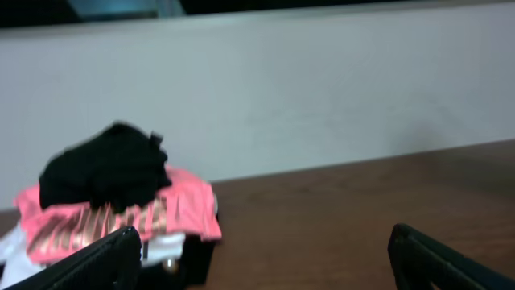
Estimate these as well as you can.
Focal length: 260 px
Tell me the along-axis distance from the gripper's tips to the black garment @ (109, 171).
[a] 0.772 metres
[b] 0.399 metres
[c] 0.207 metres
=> [c] 0.207 metres
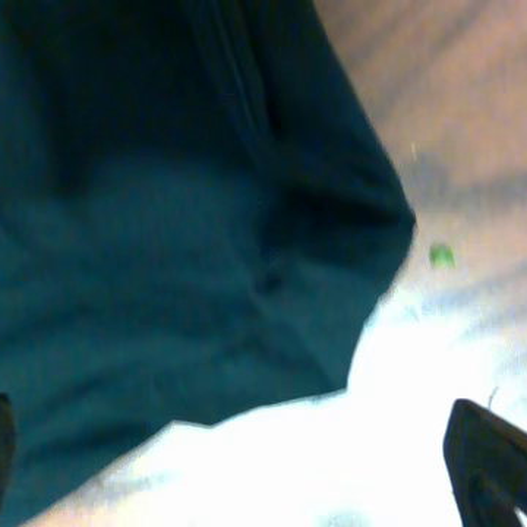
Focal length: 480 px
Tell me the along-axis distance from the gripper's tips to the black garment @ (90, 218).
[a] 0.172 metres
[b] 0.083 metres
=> [b] 0.083 metres
